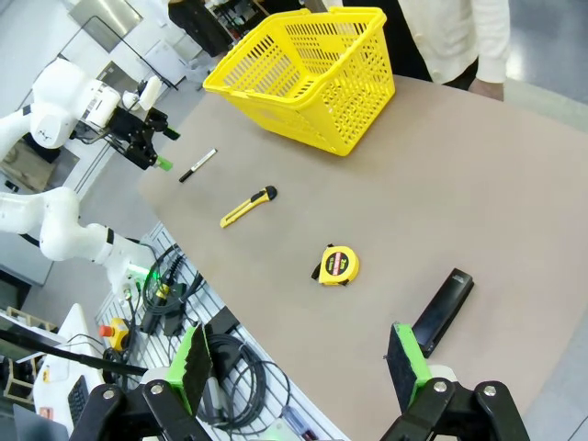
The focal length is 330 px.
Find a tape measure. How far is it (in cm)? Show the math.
Position in the image: (337, 268)
Opposite edges: (329, 284), (349, 247)
Span in pixels = √((349 - 329)² + (284 - 247)²) = 42 px
True span ≈ 6.4 cm
Depth = focal length · true span / span in pixels = 330 · 6.4 / 42 = 50.3 cm
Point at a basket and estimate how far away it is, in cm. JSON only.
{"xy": [310, 92], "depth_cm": 45.3}
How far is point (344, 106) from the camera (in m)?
0.529
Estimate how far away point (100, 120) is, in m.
0.499
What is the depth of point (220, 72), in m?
0.674
